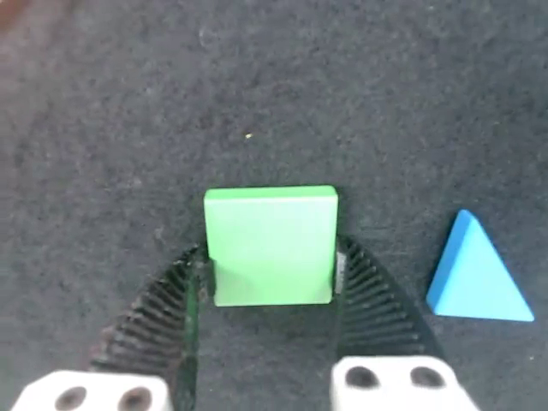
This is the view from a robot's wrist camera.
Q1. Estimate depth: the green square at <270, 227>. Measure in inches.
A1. 4.1 inches.

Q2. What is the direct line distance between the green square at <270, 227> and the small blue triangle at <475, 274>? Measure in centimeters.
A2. About 6.8 centimeters apart.

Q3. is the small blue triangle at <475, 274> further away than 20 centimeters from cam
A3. nope

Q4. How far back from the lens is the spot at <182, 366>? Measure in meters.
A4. Roughly 0.082 meters.

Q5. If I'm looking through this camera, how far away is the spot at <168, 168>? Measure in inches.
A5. Approximately 4.3 inches.

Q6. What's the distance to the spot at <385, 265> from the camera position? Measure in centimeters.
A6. I'd estimate 12.7 centimeters.

